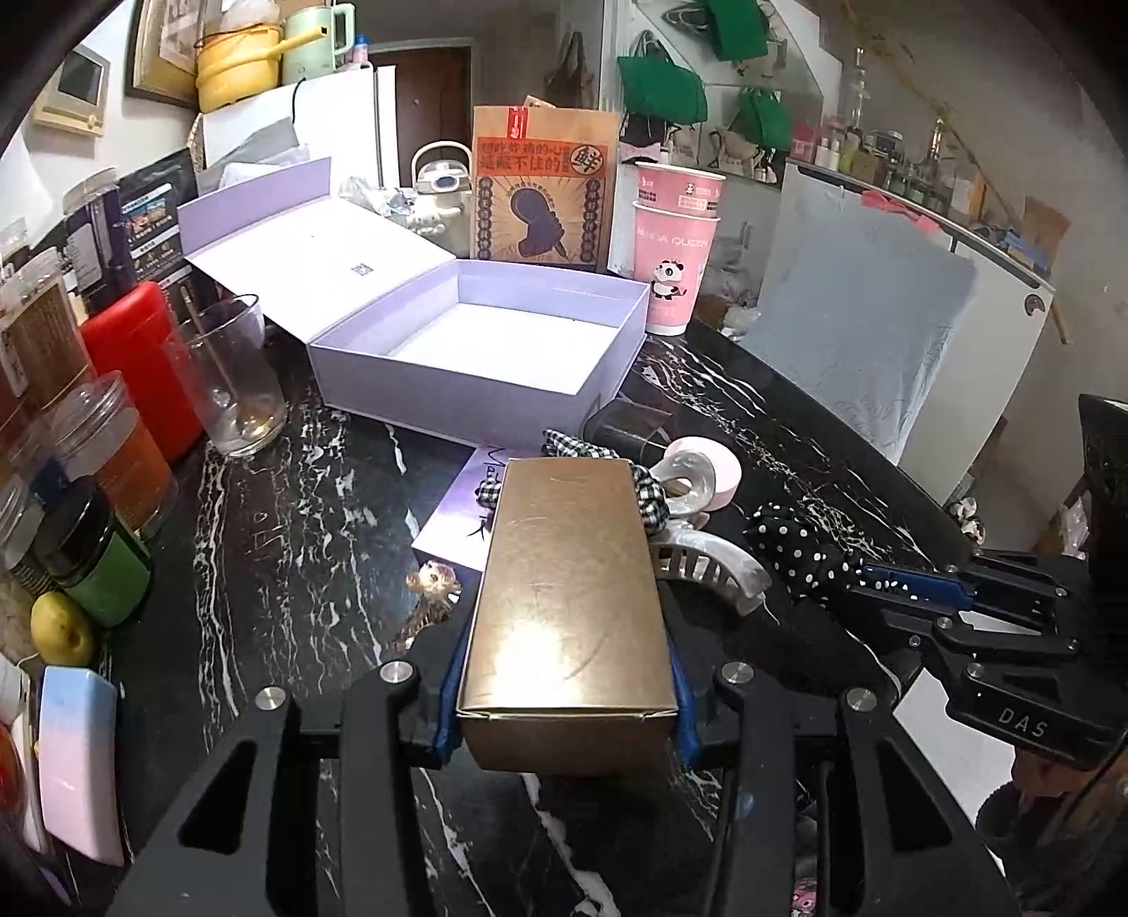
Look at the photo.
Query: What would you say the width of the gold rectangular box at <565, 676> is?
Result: approximately 4.3 cm
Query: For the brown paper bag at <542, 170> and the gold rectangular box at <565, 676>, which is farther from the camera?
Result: the brown paper bag
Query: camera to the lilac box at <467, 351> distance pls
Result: approximately 38.2 cm
